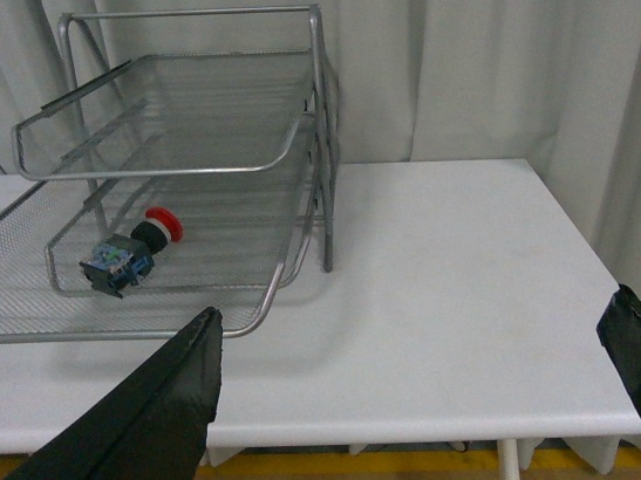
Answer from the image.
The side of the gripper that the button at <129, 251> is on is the left.
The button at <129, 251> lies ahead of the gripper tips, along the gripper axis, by 22.5 centimeters.
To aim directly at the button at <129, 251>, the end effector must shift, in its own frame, down.
